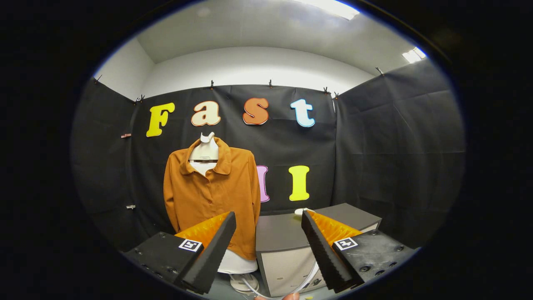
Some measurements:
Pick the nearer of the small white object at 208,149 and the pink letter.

small white object

